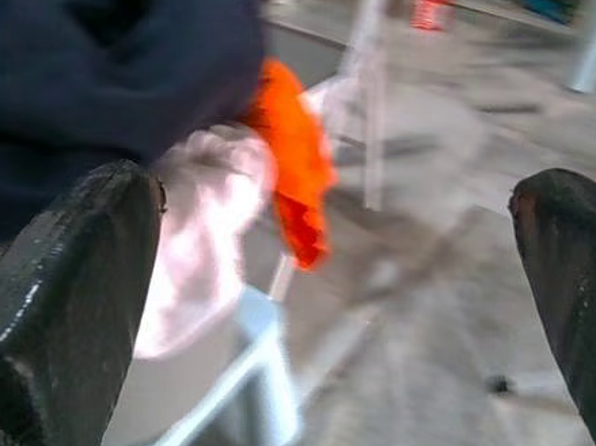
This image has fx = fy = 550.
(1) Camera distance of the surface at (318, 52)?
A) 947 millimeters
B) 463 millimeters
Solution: A) 947 millimeters
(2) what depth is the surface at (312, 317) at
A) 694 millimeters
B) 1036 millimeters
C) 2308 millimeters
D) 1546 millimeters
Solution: B) 1036 millimeters
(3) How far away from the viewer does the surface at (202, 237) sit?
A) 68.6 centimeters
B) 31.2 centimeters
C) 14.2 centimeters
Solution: B) 31.2 centimeters
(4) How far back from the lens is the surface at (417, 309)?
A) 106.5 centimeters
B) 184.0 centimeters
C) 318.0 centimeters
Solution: A) 106.5 centimeters
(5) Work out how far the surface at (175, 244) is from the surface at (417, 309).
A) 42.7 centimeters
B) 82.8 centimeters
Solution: B) 82.8 centimeters
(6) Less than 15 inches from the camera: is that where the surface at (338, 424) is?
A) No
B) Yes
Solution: A) No
